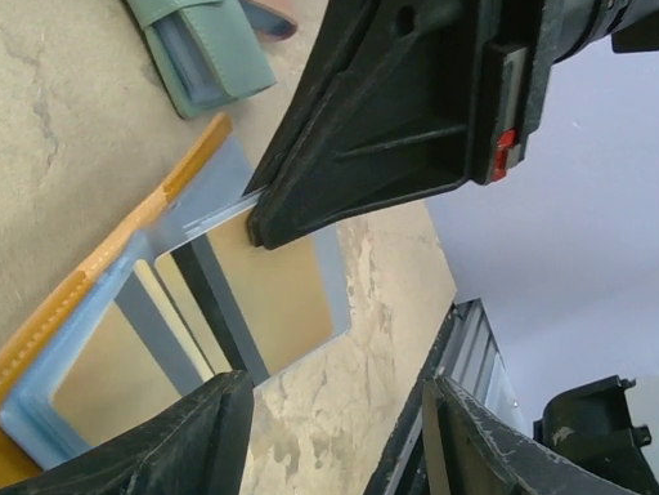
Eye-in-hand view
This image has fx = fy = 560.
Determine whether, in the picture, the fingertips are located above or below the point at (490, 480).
Above.
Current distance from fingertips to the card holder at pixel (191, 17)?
19 cm.
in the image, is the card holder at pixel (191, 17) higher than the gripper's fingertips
Yes.
